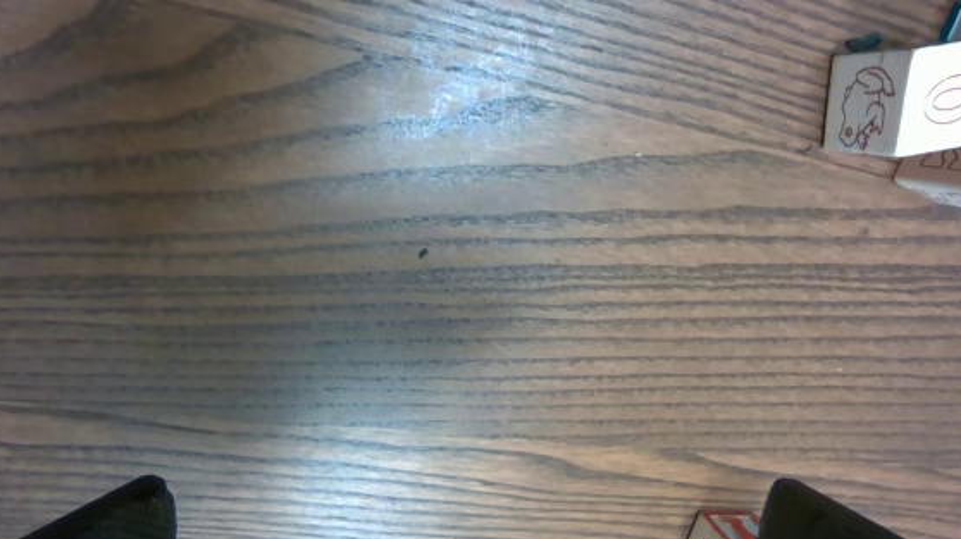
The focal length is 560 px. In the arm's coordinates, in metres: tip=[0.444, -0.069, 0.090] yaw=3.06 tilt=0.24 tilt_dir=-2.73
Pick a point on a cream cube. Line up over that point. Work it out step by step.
Cream cube: pixel (910, 95)
Going straight down, the gripper lands at: (393, 317)
Gap right in the image ≈ 0.148 m
Gap up in the image ≈ 0.070 m
Image right, in the arm's axes = (cos(yaw), sin(yaw)) = (cos(3.06), sin(3.06)) = (-0.997, 0.082)
Image up, in the arm's axes = (-sin(yaw), cos(yaw)) = (-0.082, -0.997)
Move = gap right × image right + gap up × image up = 0.148 × (-0.997, 0.082) + 0.070 × (-0.082, -0.997) = (-0.153, -0.058) m
New position = tip + move = (0.444, -0.069) + (-0.153, -0.058) = (0.291, -0.127) m
Length of the move = √((-0.153)² + (-0.058)²) = 0.164 m
Lined up to begin with (within 0.02 m)? 0.164 ≥ 0.02, so no
